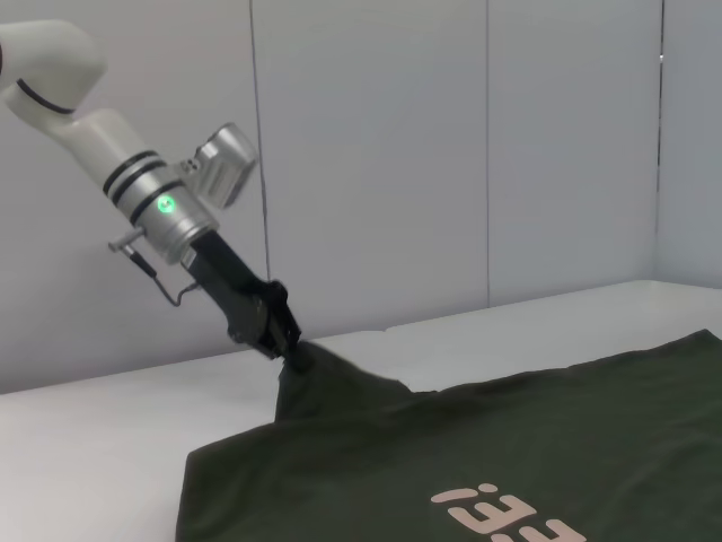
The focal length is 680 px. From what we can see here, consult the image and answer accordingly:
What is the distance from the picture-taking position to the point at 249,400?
2.316 ft

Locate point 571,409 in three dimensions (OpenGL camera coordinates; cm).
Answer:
(18.7, -12.5, -63.1)

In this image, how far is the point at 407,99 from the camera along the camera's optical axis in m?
1.012

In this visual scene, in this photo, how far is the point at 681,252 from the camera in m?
1.235

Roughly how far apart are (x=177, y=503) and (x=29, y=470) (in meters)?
0.152

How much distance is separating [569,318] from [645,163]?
41.7 centimetres

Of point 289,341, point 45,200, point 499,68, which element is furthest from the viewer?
point 499,68

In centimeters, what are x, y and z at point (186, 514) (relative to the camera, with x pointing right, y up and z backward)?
(-11.9, -15.8, -45.3)

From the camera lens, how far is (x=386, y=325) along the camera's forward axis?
3.393 ft

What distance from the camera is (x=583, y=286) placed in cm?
122.4

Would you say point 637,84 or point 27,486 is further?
point 637,84

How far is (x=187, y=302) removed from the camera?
88.0 centimetres

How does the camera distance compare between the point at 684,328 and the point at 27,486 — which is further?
the point at 684,328

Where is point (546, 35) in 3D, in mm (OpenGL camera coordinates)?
(290, 386, -1120)

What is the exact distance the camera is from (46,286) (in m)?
0.796

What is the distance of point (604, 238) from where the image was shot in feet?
4.042

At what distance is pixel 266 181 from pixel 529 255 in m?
0.484

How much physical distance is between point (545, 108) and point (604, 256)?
0.294 meters

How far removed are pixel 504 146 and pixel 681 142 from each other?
1.143 feet

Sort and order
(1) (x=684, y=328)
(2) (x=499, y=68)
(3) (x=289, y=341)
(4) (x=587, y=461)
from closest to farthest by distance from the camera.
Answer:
1. (4) (x=587, y=461)
2. (3) (x=289, y=341)
3. (1) (x=684, y=328)
4. (2) (x=499, y=68)

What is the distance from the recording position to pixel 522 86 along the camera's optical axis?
111.1 cm

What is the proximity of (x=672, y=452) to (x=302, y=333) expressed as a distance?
0.549m
